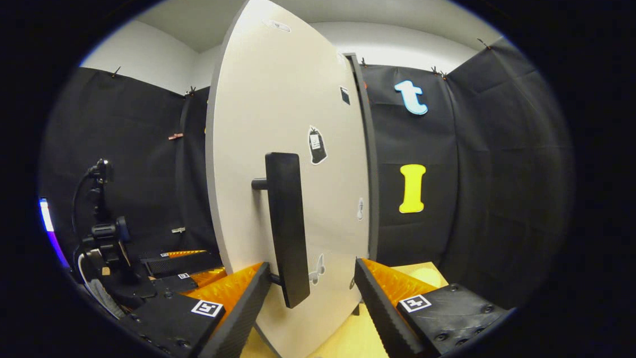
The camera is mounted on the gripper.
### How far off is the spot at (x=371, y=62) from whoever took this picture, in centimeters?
95.8 centimeters

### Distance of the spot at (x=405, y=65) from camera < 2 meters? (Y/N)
Y

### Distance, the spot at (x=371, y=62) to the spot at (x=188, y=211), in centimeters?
166.9 centimeters

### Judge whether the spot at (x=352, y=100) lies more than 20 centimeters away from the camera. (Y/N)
Y

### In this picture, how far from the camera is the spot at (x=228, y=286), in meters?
0.091 meters

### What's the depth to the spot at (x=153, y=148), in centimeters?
77.7 centimeters

